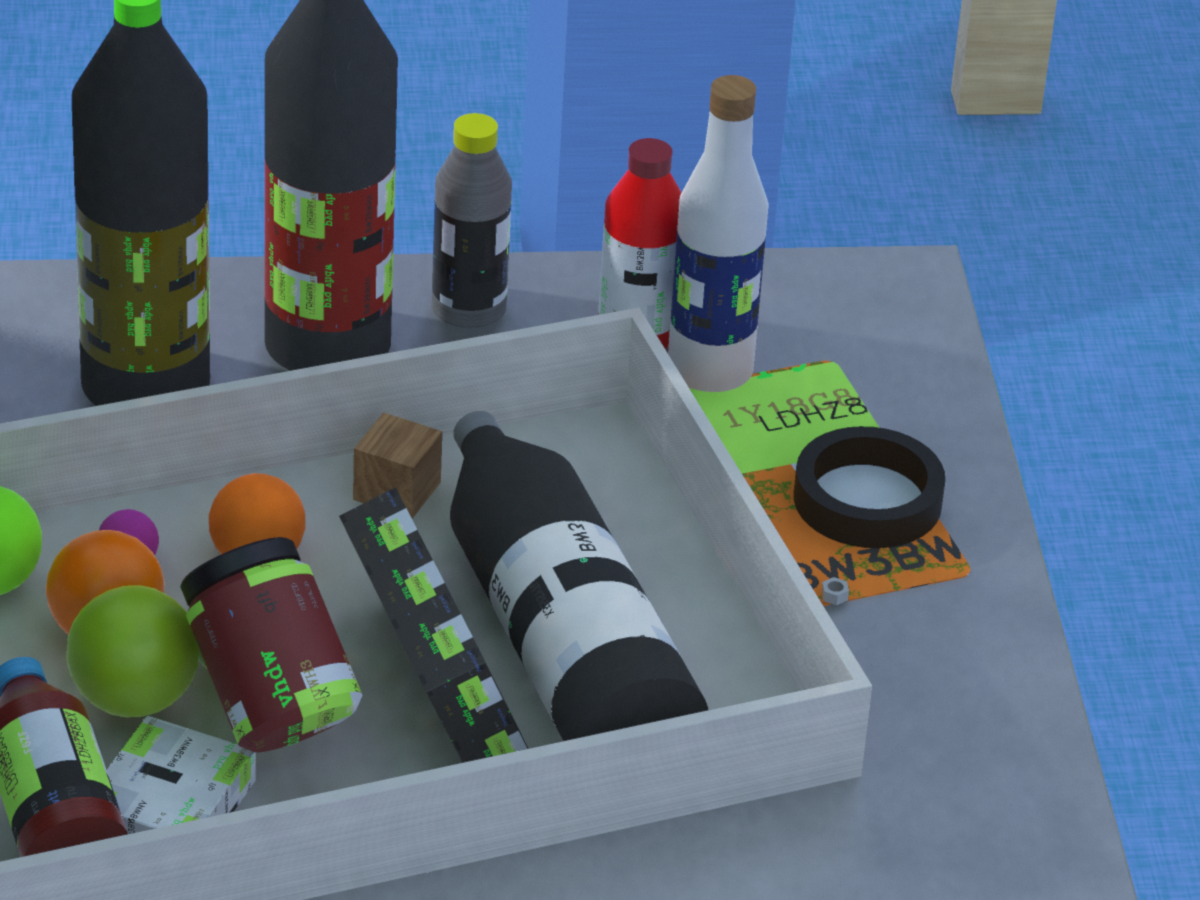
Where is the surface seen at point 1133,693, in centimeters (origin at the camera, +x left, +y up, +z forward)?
(-49.9, -22.8, 394.4)

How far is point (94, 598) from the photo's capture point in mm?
2568

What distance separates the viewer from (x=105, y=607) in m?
2.551

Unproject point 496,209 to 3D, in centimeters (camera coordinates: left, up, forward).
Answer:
(7.1, 16.5, 288.8)

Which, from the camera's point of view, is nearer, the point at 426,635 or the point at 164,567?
the point at 426,635

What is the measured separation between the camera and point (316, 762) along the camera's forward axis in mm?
2585

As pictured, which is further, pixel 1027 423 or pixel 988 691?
pixel 1027 423

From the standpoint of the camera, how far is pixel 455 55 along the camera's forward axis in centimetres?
473.3

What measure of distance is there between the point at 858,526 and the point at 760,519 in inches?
4.40

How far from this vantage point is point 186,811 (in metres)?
2.507

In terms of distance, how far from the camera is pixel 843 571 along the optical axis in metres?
2.756

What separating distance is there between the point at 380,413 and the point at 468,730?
330 mm

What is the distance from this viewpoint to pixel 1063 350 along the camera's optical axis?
171.56 inches

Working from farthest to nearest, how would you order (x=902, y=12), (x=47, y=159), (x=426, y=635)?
1. (x=902, y=12)
2. (x=47, y=159)
3. (x=426, y=635)

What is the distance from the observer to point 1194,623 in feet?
13.215

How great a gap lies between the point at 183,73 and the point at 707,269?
381 mm

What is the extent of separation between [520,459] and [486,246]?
262 mm
